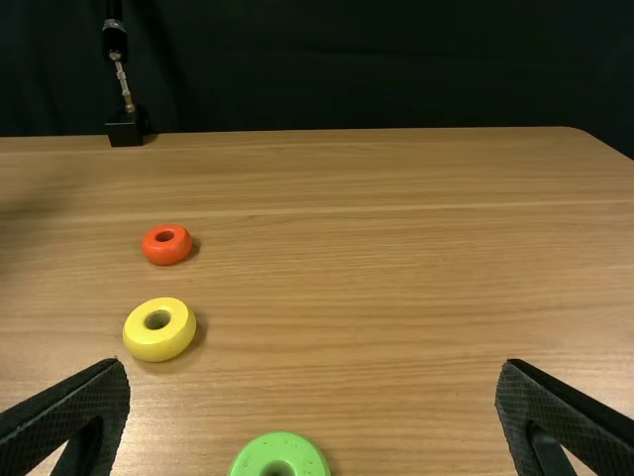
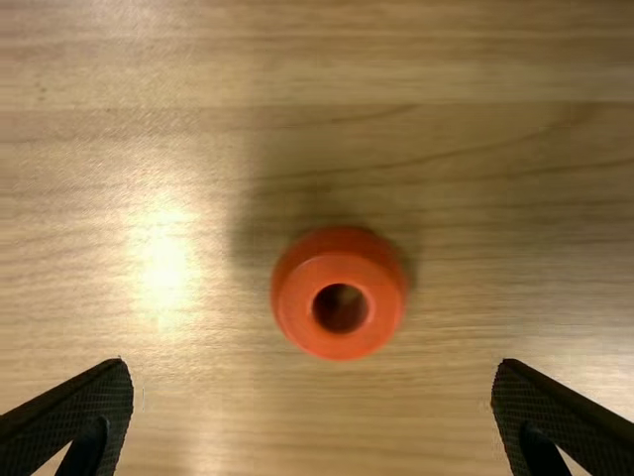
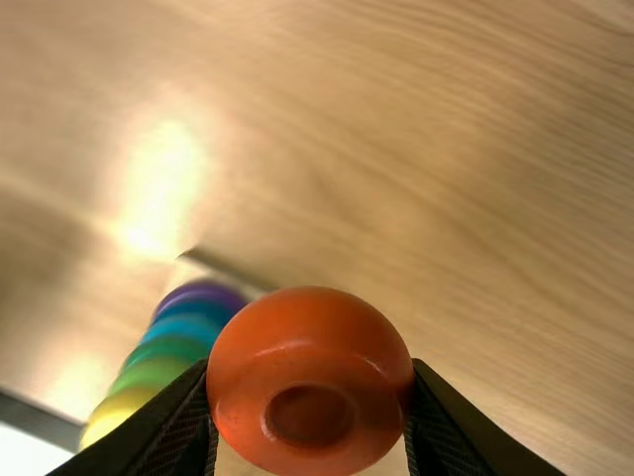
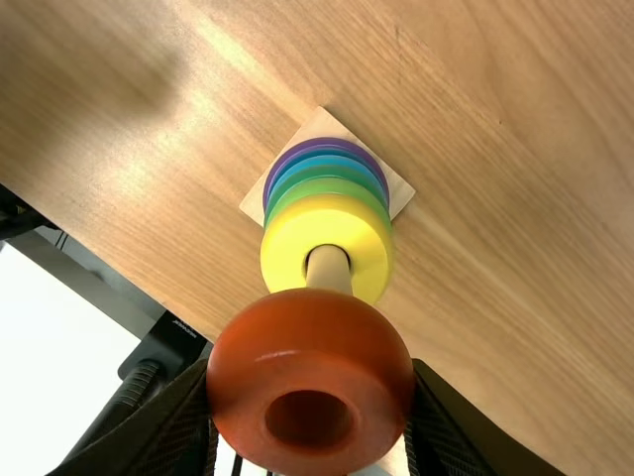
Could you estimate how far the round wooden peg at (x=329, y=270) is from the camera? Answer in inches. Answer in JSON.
{"value_in": 4.9}
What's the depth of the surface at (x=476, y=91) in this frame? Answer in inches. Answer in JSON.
{"value_in": 9.7}
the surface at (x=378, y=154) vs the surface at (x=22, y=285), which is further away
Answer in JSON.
{"value": "surface at (x=22, y=285)"}
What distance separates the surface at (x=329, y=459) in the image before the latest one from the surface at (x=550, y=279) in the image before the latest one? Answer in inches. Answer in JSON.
{"value_in": 10.5}
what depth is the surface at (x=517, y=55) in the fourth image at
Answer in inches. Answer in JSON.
{"value_in": 9.4}
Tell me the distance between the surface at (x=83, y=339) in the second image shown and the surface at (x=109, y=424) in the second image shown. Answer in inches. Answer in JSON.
{"value_in": 2.8}
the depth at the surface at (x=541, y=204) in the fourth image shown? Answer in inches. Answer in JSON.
{"value_in": 10.5}
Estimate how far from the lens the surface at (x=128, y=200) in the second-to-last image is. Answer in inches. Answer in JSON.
{"value_in": 11.1}
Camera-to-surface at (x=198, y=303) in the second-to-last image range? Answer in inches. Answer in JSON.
{"value_in": 10.0}
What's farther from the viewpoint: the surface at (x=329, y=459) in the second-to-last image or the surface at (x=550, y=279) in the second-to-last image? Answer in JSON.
{"value": "surface at (x=550, y=279) in the second-to-last image"}
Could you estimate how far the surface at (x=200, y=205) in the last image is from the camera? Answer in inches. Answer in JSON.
{"value_in": 10.8}
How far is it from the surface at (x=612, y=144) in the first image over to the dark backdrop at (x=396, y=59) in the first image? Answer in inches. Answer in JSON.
{"value_in": 16.2}
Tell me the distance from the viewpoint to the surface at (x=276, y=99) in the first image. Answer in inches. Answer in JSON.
{"value_in": 25.9}
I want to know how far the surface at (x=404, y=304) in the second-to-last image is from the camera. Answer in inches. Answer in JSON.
{"value_in": 11.5}
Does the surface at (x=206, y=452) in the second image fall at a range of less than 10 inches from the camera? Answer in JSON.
{"value": true}
